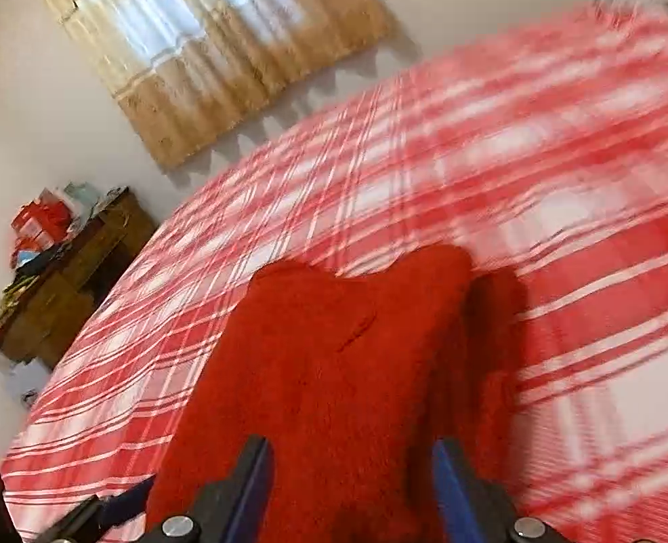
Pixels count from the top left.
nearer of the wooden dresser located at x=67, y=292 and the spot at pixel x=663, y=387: spot at pixel x=663, y=387
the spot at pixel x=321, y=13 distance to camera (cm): 169.8
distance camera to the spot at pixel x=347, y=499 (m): 0.142
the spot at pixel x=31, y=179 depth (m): 2.233
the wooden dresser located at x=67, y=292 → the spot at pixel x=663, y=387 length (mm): 2176
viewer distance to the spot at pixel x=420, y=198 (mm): 394
